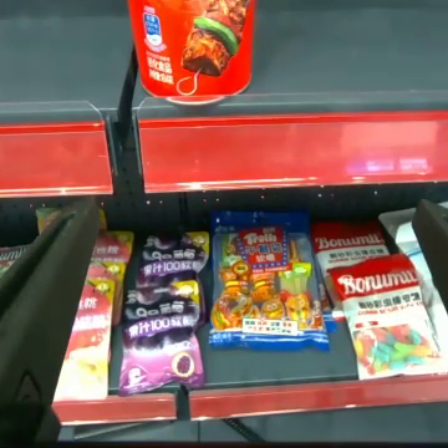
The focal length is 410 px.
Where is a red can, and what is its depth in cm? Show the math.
Position in the image: (194, 32)
Edges: (136, 51), (252, 51)
Span in pixels = 252 - 136 = 116 px
True span ≈ 6.0 cm
Depth = focal length * true span / span in pixels = 410 * 6.0 / 116 = 21.2 cm
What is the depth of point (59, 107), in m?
0.22
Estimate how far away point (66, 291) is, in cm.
10.1
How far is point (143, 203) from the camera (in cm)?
66.8
